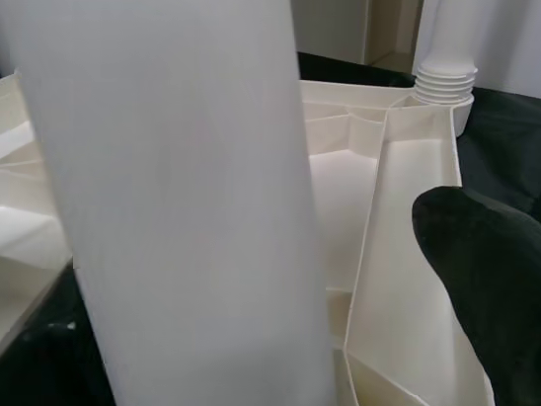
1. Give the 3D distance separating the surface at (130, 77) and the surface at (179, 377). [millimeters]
approx. 45 mm
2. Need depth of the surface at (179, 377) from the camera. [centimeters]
approx. 6.2 cm
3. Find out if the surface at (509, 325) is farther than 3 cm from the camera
yep
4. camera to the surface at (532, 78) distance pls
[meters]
approx. 0.419 m
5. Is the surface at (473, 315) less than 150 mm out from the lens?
yep
